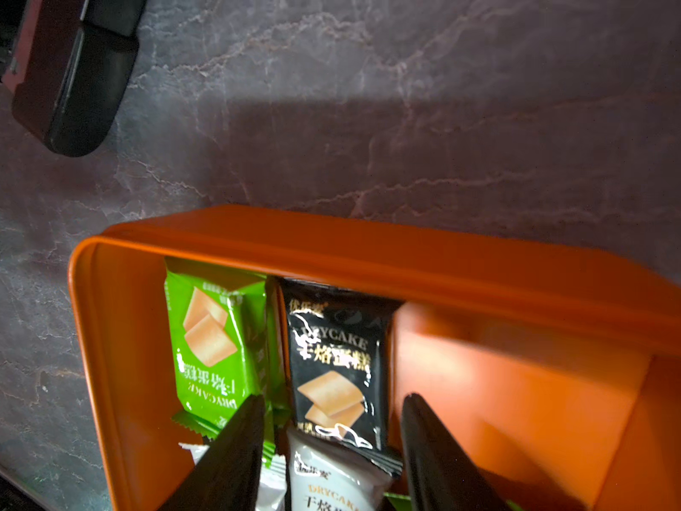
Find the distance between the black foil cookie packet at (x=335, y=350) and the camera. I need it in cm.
11.4 centimetres
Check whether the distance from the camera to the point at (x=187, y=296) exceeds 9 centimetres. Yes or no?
yes
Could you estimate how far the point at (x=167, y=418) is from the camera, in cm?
13.5 centimetres
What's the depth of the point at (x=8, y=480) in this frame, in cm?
31.8 centimetres
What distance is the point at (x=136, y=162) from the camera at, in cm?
14.8 centimetres
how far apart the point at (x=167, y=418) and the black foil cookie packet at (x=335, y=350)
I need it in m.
0.093 metres
